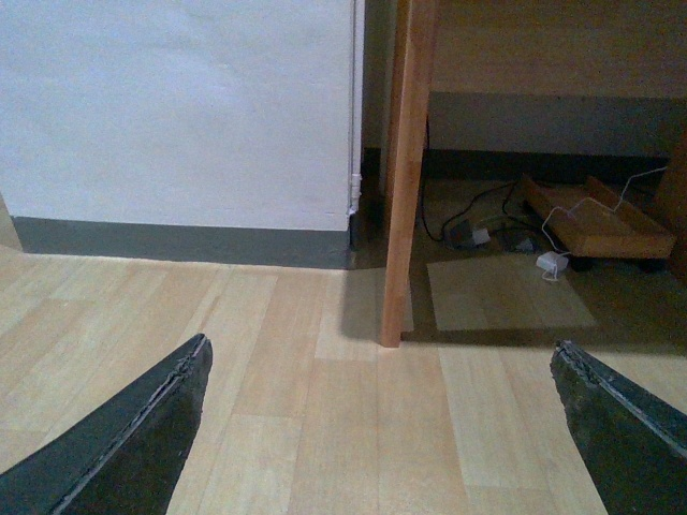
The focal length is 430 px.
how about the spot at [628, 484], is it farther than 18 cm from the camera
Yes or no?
No
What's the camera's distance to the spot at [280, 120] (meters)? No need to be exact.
That's 0.85 m.
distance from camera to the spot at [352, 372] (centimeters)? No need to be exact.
I'd say 77 cm.
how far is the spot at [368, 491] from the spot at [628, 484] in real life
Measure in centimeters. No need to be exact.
Straight line: 57 cm.
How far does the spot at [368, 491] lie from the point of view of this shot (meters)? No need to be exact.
It's roughly 0.58 m from the lens.
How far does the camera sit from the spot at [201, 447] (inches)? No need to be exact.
That's 25 in.
